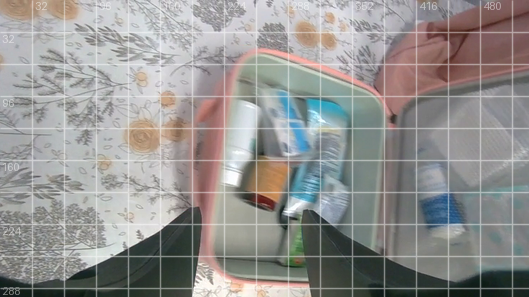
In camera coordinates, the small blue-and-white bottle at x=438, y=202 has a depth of 33.6 cm.
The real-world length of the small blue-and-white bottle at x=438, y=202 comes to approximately 8.3 cm.
